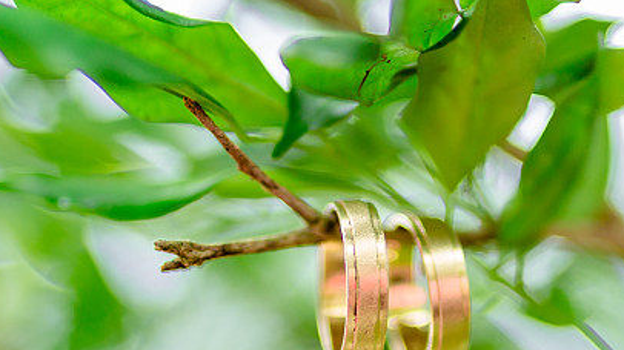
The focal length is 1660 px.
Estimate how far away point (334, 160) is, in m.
0.251
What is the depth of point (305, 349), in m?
0.365
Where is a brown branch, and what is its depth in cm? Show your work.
Position in the image: (274, 243)
Edges: (157, 249), (495, 231)
Size in the image = sqrt((495 - 157)^2 + (249 - 231)^2) = 338 px
Real size ≈ 4.3 cm
Depth = focal length * real size / size in the image = 1660 * 4.3 / 338 = 21.1 cm
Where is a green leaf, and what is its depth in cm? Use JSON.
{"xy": [152, 43], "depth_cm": 20.8}
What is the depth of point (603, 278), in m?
0.312
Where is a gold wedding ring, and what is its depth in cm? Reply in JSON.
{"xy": [428, 297], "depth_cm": 25.5}
